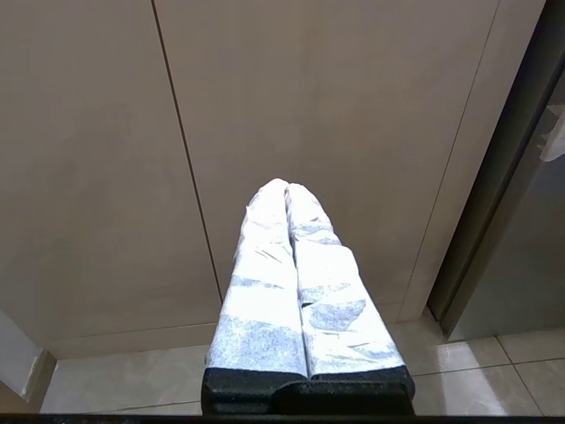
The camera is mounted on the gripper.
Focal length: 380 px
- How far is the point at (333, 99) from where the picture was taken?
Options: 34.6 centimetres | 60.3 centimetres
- 60.3 centimetres
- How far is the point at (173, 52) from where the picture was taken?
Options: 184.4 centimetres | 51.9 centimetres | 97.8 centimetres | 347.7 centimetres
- 51.9 centimetres
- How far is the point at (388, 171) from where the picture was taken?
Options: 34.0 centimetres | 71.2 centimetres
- 71.2 centimetres
